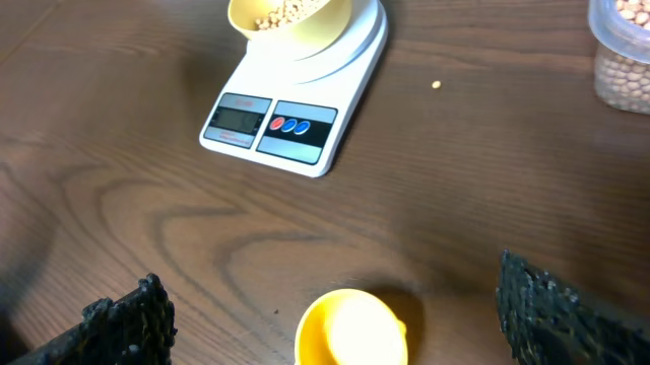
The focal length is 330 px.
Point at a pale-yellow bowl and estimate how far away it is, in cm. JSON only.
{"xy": [299, 40], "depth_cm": 27.8}
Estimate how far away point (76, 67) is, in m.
0.57
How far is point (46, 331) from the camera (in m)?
0.31
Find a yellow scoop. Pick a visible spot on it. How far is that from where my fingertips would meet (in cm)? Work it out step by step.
Where the fingertips would meet: pixel (320, 301), depth: about 9.5 cm
Yellow scoop: pixel (350, 333), depth: about 20.5 cm
Forward = object depth - fingertip depth = 20.5 - 9.5 = 11.0 cm
Right of the fingertips: about 1.9 cm
Down from the fingertips: about 6.0 cm
Total distance = sqrt(forward^2 + right^2 + down^2) = sqrt(11.0^2 + 1.9^2 + 6.0^2) = 12.7 cm
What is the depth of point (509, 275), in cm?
8.9
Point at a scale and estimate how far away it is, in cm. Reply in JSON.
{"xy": [276, 123], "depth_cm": 30.5}
